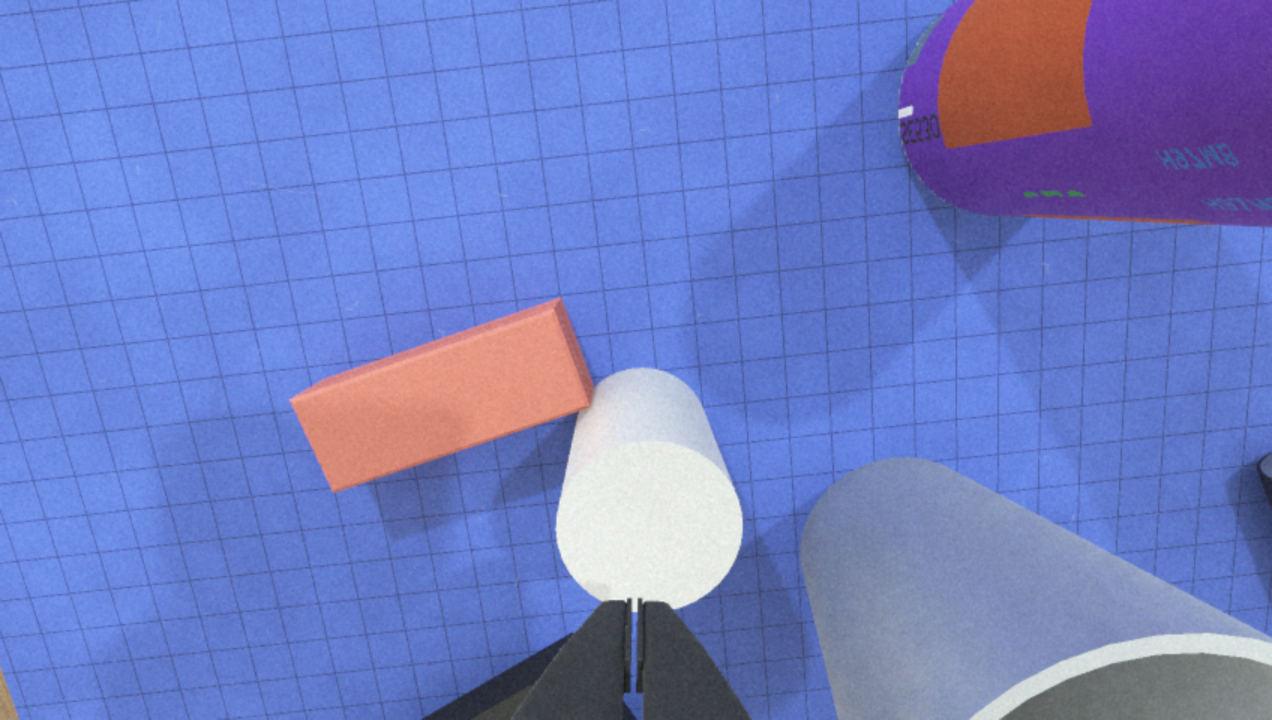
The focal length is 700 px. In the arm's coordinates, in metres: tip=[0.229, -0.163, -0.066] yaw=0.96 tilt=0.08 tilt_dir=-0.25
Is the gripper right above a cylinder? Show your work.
Cylinder: pixel (647, 494)
Where the gripper would land: (632, 544)
Offset right in the picture ≈ 0.003 m
Offset up in the picture ≈ 0.010 m
Picture right, in the arm's axes = (cos(yaw), sin(yaw)) = (cos(0.96), sin(0.96)) = (0.574, 0.819)
Picture up, in the arm's axes = (-sin(yaw), cos(yaw)) = (-0.819, 0.574)
Move = offset right × picture right + offset up × picture up = 0.003 × (0.574, 0.819) + 0.010 × (-0.819, 0.574) = (-0.006, 0.008) m
Target = tip + move = (0.229, -0.163) + (-0.006, 0.008) = (0.223, -0.155) m
Length of the move = √((-0.006)² + 0.008²) = 0.010 m
Lined up (within 0.02 m)? 0.010 < 0.02, so yes
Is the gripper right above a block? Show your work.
Block: pixel (446, 396)
Where the gripper would land: (632, 544)
Offset right in the picture ≈ -0.043 m
Offset up in the picture ≈ 0.019 m
Picture right, in the arm's axes = (cos(yaw), sin(yaw)) = (cos(0.96), sin(0.96)) = (0.574, 0.819)
Picture up, in the arm's axes = (-sin(yaw), cos(yaw)) = (-0.819, 0.574)
Move = offset right × picture right + offset up × picture up = -0.043 × (0.574, 0.819) + 0.019 × (-0.819, 0.574) = (-0.040, -0.024) m
Target = tip + move = (0.229, -0.163) + (-0.040, -0.024) = (0.189, -0.187) m
Length of the move = √((-0.040)² + (-0.024)²) = 0.047 m
Lined up (within 0.02 m)? 0.047 ≥ 0.02, so no
